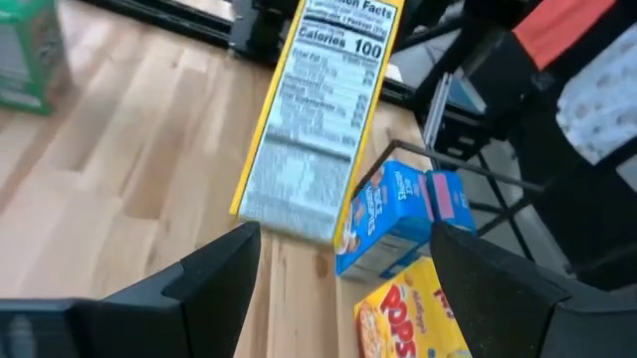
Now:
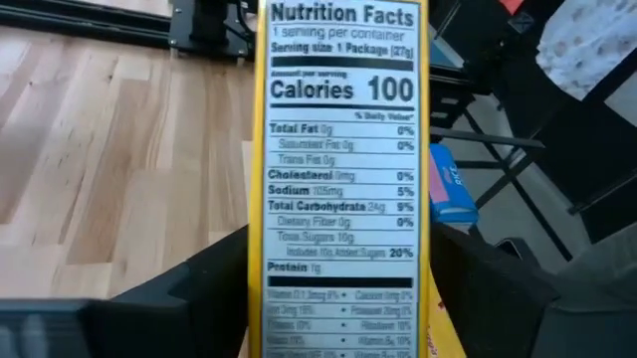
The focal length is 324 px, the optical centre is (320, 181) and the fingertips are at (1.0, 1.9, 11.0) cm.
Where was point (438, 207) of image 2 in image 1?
[444, 219]
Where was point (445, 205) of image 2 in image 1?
[451, 220]
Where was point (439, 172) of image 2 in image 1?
[450, 193]
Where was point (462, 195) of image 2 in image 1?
[466, 216]
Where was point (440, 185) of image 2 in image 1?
[449, 203]
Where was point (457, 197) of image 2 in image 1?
[460, 216]
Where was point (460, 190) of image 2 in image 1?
[464, 211]
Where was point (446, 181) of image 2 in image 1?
[455, 203]
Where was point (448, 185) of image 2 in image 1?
[456, 206]
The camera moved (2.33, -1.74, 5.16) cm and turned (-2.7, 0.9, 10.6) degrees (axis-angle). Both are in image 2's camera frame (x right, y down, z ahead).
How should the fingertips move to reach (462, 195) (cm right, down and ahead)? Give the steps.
In image 1: (466, 216)
Lens distortion: small
Without the rotation = (466, 216) rotated by (2.7, -0.9, -10.6) degrees = (462, 174)
Disparity in y = 174 − 195 = -21 px
Pixels from centre = 174 − 181 = -7 px
Depth = (focal length × move down − pixels from centre × move ahead) ÷ disparity = (324 × (-1.74) − (-7) × 5.16) ÷ (-21) = (-563.76 − (-36.12)) ÷ (-21) = -527.64 ÷ (-21) = 25.1 cm
Right of the camera = (x − centre x) × depth ÷ focal length = (462 − 320) × 25.1 ÷ 324 = 11.0 cm
Down from the camera = (y − centre y) × depth ÷ focal length = (195 − 181) × 25.1 ÷ 324 = 1.1 cm
Offset = (right, down, depth) − fingertips = (11.0, 1.1, 25.1) − (1.0, 1.9, 11.0) = (10.0, -0.8, 14.1) cm
If I closed now, would that point be between the fingertips? no
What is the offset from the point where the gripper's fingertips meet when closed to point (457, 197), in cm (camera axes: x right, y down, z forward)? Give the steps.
In image 1: (460, 216)
Lens distortion: small
Without the rotation = (460, 216) rotated by (2.7, -0.9, -10.6) degrees = (456, 175)
Disparity in y = 175 − 197 = -22 px
Pixels from centre = 175 − 181 = -6 px
Depth = (focal length × move down − pixels from centre × move ahead) ÷ disparity = (324 × (-1.74) − (-6) × 5.16) ÷ (-22) = (-563.76 − (-30.96)) ÷ (-22) = -532.8 ÷ (-22) = 24.2 cm
Right of the camera = (x − centre x) × depth ÷ focal length = (457 − 320) × 24.2 ÷ 324 = 10.2 cm
Down from the camera = (y − centre y) × depth ÷ focal length = (197 − 181) × 24.2 ÷ 324 = 1.2 cm
Offset = (right, down, depth) − fingertips = (10.2, 1.2, 24.2) − (1.0, 1.9, 11.0) = (9.2, -0.7, 13.2) cm
If I closed now, would that point be between the fingertips? no
